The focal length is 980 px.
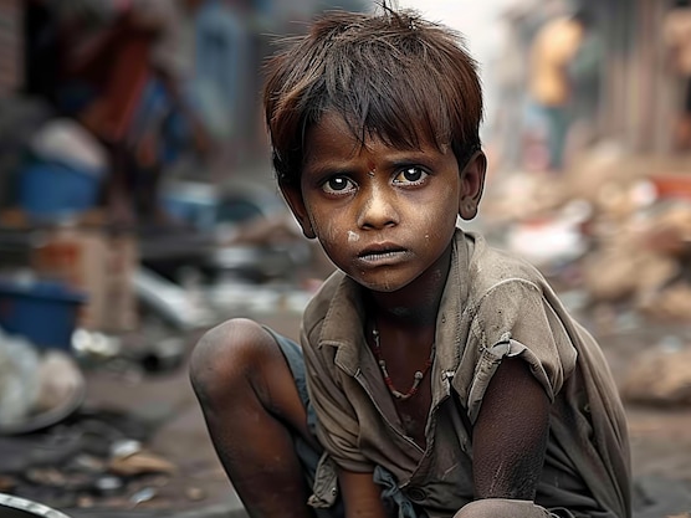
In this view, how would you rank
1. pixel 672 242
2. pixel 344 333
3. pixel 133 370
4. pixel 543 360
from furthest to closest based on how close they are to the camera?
pixel 672 242 → pixel 133 370 → pixel 344 333 → pixel 543 360

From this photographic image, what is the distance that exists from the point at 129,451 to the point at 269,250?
5.72 metres

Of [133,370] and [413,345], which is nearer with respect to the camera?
[413,345]

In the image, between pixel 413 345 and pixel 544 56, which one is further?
pixel 544 56

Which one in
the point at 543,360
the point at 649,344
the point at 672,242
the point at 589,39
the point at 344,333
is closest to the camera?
the point at 543,360

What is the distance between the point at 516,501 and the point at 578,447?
10.0 inches

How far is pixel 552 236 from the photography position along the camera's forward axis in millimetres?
10018

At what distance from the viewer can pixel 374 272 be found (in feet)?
4.90

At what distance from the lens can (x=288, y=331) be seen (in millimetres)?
5093

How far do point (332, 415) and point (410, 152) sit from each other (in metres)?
0.49

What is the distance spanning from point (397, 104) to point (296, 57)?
0.21m

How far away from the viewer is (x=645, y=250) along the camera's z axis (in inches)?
275

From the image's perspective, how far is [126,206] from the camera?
8576mm

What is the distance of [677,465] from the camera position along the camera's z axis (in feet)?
8.79

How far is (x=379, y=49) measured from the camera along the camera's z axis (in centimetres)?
151

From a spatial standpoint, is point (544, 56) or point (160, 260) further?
point (544, 56)

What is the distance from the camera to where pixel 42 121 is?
7.37m

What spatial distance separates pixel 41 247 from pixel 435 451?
3761mm

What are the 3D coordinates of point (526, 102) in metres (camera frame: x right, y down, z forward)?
(4.44, -3.85, 24.04)

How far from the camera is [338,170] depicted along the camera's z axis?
59.1 inches

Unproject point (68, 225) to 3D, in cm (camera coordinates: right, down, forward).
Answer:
(-157, -19, 554)

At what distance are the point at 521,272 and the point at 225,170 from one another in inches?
629

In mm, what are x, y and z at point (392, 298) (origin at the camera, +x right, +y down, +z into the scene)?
(78, 67, 1636)
